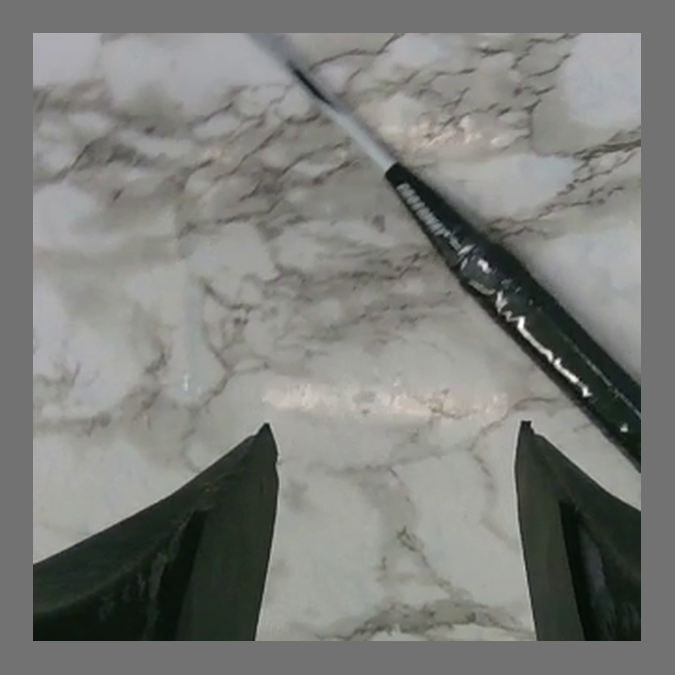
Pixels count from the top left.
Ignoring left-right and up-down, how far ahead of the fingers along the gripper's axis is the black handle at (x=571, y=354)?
0.108 meters
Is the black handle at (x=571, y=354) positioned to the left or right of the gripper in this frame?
right
